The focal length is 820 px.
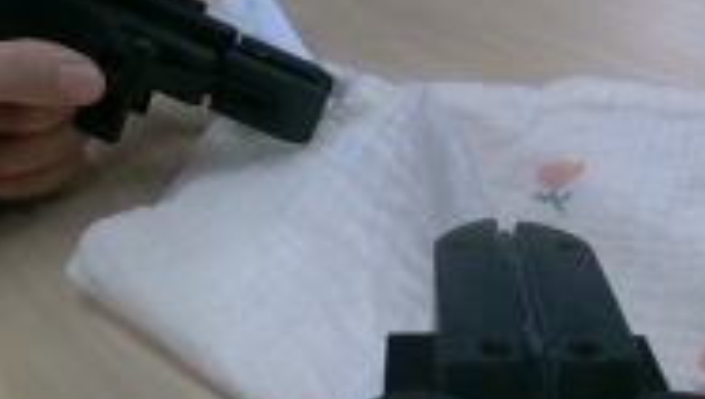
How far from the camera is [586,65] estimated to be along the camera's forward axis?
32.2 cm

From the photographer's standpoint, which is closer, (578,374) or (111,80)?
(578,374)

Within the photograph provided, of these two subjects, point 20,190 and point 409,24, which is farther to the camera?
point 409,24

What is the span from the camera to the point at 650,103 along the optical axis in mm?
295

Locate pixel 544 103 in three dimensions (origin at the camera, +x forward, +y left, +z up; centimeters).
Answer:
(31.3, -7.5, 3.7)

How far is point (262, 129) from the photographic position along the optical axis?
0.324m

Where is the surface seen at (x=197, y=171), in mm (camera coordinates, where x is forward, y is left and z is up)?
(346, 62, 11)

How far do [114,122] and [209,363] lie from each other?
0.343ft

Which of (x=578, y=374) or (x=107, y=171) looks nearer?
(x=578, y=374)

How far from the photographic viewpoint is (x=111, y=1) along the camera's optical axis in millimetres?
317

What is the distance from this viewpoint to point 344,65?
37.1cm

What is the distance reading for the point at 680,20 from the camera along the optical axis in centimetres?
32.4

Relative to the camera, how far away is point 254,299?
0.934 feet

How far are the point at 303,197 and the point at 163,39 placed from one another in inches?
2.98

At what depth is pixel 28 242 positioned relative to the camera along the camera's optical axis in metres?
0.349

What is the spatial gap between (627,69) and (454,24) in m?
0.090
